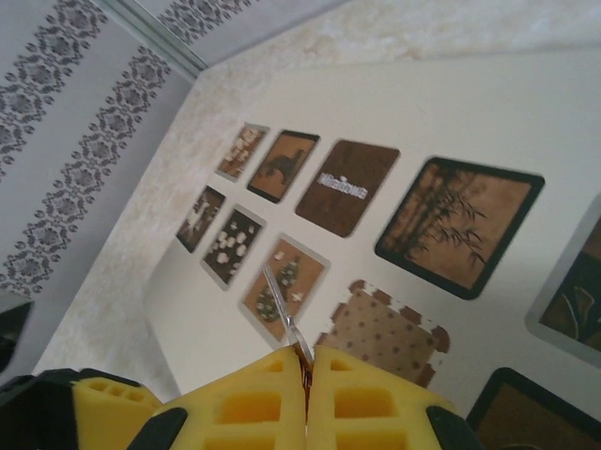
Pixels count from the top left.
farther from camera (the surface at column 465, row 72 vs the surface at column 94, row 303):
the surface at column 94, row 303
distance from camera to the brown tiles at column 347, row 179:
0.149 m
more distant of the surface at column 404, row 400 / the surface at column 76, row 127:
the surface at column 76, row 127
